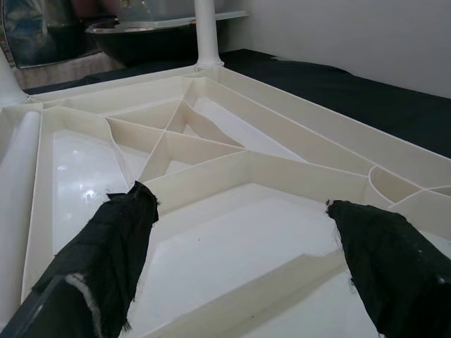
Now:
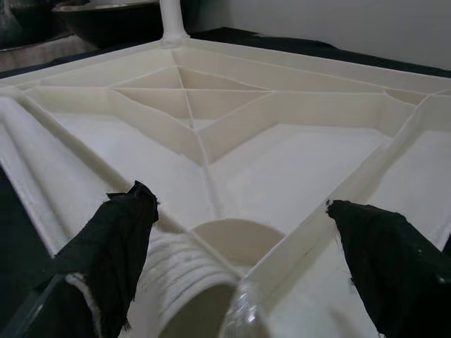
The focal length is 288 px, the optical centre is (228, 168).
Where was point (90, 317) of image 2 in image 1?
on the gripper
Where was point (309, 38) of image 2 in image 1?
[327, 64]
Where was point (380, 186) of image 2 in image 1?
hidden
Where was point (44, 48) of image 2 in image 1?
[74, 64]
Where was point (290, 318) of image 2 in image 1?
out of view
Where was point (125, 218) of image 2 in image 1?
on the gripper
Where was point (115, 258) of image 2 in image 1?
on the gripper
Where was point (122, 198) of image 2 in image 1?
on the gripper
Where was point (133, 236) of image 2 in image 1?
on the gripper
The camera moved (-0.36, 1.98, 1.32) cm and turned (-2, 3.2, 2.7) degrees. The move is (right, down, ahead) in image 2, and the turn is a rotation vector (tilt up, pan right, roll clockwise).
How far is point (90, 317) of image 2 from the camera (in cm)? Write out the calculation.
In image 1: it moves with the camera, so can't triangulate
Estimated depth ≈ 6.1 cm
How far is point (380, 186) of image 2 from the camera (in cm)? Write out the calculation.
In image 1: hidden, so can't triangulate
Estimated depth ≈ 17.9 cm
